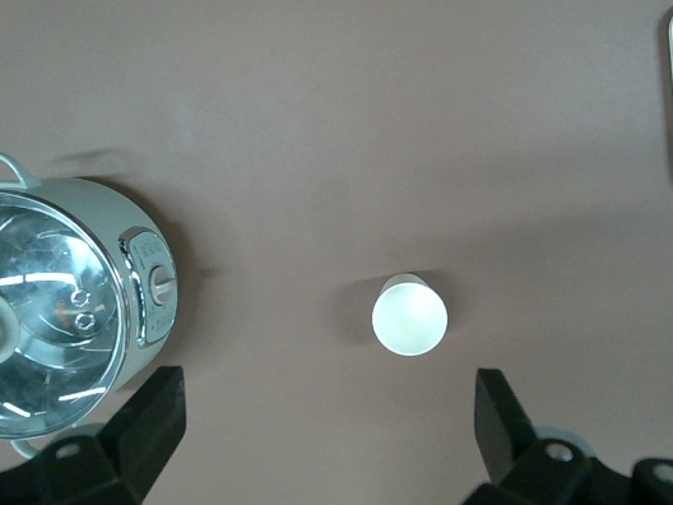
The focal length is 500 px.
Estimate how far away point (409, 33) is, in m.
0.56
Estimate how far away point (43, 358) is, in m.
0.52
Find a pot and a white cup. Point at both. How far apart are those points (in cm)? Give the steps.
Pot: at (64, 286), depth ≈ 51.8 cm
White cup: at (409, 318), depth ≈ 50.3 cm
Offset across the image ≈ 36.4 cm
Depth offset = 51.8 − 50.3 = 1.5 cm
Distance = √(offset across the image² + depth offset²) = √(36.4² + 1.5²) = 36.4 cm
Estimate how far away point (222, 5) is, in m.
0.56
